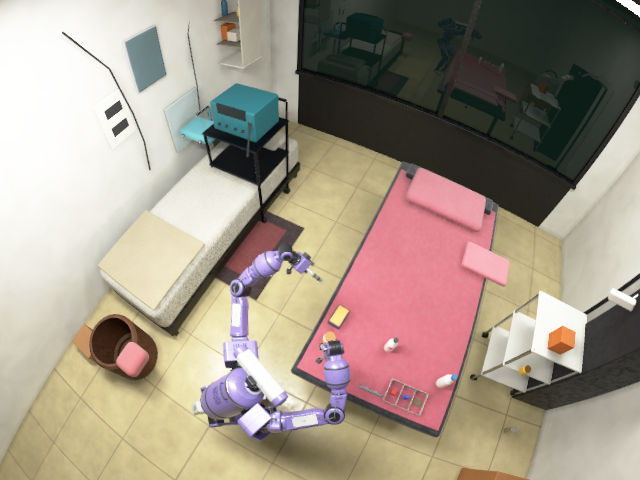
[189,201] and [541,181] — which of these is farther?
[541,181]

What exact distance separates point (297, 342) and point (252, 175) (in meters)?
1.588

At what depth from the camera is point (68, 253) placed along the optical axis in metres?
2.201

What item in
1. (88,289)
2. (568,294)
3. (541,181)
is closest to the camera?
(88,289)

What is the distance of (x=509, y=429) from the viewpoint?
87.98 inches

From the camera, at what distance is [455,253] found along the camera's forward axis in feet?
7.982

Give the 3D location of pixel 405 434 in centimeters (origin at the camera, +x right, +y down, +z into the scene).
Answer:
(72.1, 164.0, 232.8)

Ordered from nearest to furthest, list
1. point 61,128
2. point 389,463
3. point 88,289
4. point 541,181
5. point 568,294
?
point 61,128 → point 389,463 → point 88,289 → point 568,294 → point 541,181

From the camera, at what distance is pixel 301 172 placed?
3906mm

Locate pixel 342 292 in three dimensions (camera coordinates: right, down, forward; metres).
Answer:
(0.154, 0.359, 2.194)

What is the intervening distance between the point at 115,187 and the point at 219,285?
1.358 meters

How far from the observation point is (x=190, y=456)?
210.0 centimetres

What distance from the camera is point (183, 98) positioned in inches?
107.90

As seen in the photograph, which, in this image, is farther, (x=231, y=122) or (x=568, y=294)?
(x=568, y=294)

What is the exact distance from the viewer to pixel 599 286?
241.4 cm

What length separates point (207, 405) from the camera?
5.044ft

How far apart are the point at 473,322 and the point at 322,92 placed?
323.5cm

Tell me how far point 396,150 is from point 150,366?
3736 mm

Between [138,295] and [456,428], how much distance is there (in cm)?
289.8

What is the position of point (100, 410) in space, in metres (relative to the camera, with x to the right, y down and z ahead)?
(-1.995, 1.549, 2.183)

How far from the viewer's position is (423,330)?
6.776ft

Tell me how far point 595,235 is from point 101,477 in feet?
18.396

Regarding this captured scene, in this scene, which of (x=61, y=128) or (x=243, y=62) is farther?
(x=243, y=62)
